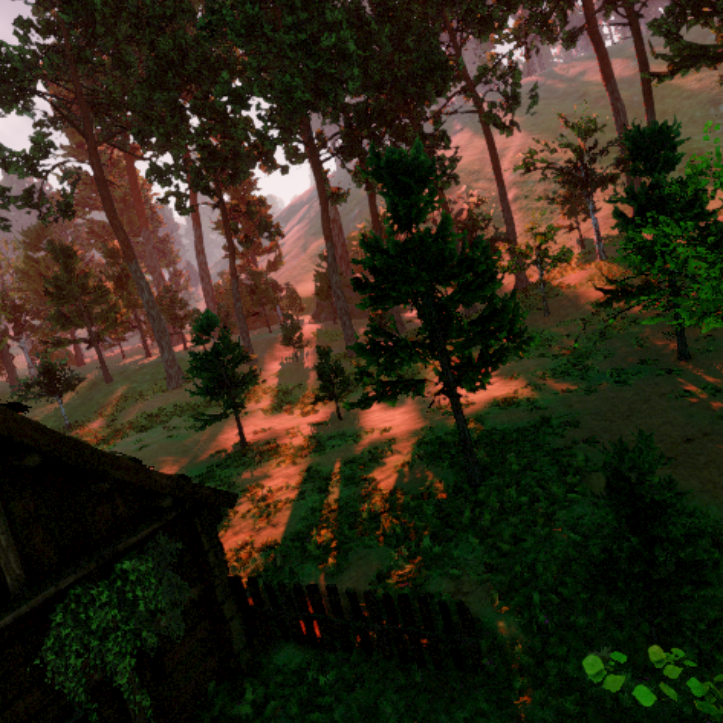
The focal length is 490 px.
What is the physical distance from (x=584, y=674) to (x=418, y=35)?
3210 cm

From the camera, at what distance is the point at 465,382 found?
11.7m

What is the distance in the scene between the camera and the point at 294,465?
61.2ft

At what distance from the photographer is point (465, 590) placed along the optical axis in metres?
9.96

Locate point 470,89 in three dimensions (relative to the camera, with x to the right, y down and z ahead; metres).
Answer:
(7.51, -18.69, 31.89)

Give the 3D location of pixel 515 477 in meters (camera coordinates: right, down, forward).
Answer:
(4.01, 2.97, 12.52)

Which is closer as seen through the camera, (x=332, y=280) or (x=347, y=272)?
(x=332, y=280)

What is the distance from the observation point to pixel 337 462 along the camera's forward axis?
17573 mm

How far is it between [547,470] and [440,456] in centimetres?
353

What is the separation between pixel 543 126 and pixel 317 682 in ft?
229

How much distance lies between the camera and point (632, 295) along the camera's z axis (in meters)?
17.2

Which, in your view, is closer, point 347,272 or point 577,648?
point 577,648

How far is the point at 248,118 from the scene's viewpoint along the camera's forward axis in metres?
32.2

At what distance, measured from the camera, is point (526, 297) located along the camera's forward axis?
2994cm

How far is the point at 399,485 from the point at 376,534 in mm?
2034

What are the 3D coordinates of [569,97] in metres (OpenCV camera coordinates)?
(31.68, -40.17, 69.47)

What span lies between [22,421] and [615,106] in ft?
130

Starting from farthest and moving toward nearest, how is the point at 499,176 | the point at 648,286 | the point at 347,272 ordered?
the point at 347,272 → the point at 499,176 → the point at 648,286

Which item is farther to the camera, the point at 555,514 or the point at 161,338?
the point at 161,338

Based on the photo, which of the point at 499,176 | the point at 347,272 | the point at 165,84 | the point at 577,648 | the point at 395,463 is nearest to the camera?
the point at 577,648

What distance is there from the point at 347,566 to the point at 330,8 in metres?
28.3

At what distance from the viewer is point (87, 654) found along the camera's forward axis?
8209mm

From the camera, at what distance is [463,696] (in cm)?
797
